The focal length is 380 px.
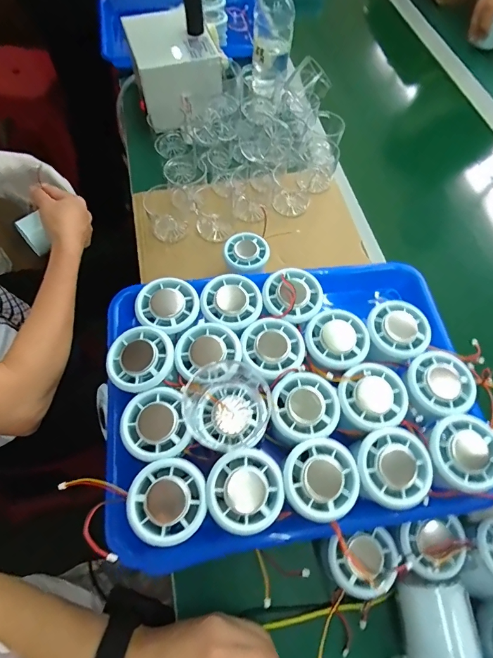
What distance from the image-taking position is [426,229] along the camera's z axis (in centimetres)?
135.9

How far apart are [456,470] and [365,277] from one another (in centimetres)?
20.8

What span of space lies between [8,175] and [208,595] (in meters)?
0.558

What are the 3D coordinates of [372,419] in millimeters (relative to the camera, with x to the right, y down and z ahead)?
(103, 74, 312)

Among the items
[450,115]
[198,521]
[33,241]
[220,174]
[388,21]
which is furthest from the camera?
[388,21]

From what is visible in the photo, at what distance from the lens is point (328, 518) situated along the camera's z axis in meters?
0.280

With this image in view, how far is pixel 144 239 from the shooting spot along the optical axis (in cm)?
53.9

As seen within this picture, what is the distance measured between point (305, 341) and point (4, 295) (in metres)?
0.449

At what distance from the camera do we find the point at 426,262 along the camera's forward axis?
4.556 feet

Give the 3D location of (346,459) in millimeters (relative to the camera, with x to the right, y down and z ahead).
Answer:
(77, 100, 294)

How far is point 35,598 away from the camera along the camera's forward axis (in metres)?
0.338

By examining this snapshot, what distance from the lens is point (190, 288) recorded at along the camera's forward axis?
0.359m

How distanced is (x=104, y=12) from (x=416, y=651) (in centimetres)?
116.7

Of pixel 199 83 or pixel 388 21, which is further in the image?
pixel 388 21

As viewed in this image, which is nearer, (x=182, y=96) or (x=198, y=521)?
(x=198, y=521)

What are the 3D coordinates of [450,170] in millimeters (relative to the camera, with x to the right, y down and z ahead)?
(655, -511, 1233)

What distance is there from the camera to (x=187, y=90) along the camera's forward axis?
24.44 inches

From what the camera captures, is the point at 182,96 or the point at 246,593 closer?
the point at 246,593

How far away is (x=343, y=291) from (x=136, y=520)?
29.6 cm

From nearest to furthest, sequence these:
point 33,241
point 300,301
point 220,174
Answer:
point 300,301 → point 33,241 → point 220,174

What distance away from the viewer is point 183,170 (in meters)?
0.627

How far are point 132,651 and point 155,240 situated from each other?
44.8cm

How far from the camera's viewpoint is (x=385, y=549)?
0.325 m
